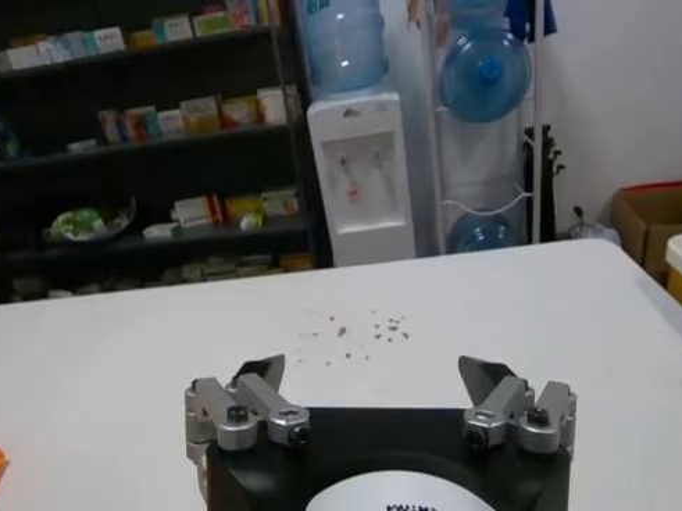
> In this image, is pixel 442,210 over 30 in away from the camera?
yes
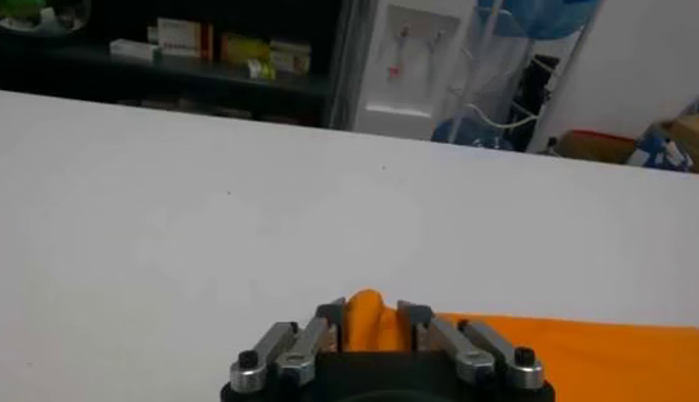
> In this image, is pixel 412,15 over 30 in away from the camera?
yes
